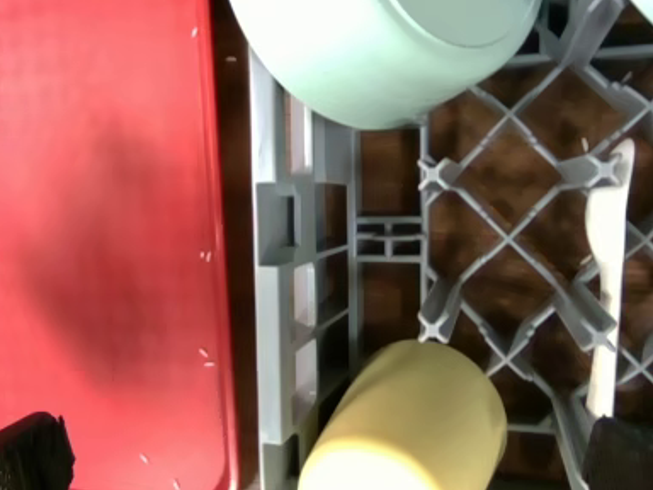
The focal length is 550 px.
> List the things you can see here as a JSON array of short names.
["red tray", "gray plastic rack", "mint green bowl or cup", "yellow cup", "white utensil", "small white grains", "dark brown surface", "black gripper tips"]
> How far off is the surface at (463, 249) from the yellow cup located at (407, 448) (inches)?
roughly 4.6 inches
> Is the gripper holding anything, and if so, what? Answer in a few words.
Nothing that can be seen
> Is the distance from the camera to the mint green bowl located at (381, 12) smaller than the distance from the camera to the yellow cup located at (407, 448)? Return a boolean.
True
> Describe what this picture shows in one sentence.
A gray plastic rack holding a mint green bowl or cup, a yellow cup and a white utensil sits on a dark brown surface beside a red tray, with black gripper tips at the lower corners.
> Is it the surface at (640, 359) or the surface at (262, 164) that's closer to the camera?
The surface at (262, 164) is closer to the camera.
